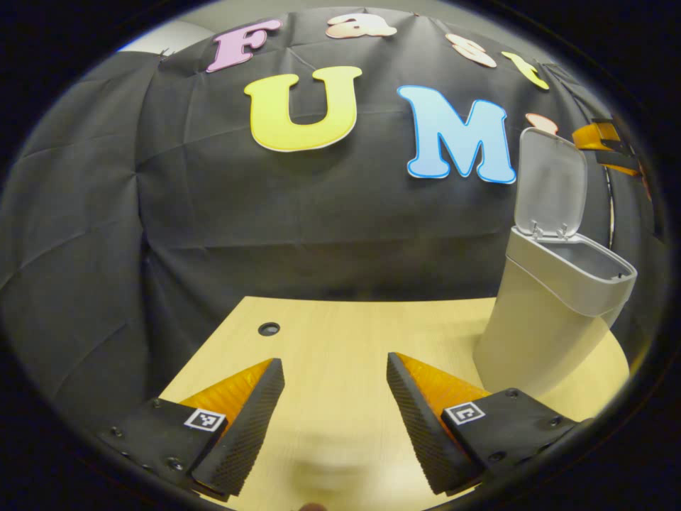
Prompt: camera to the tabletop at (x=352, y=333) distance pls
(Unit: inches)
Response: 20.5 in

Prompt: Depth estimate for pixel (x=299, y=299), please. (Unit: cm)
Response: 70.4 cm

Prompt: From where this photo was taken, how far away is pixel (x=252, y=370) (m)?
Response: 0.111 m

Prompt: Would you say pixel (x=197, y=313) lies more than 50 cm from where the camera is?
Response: yes

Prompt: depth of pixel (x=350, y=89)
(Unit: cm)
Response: 45.7 cm

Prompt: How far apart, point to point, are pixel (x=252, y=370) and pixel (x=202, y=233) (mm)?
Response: 682 mm

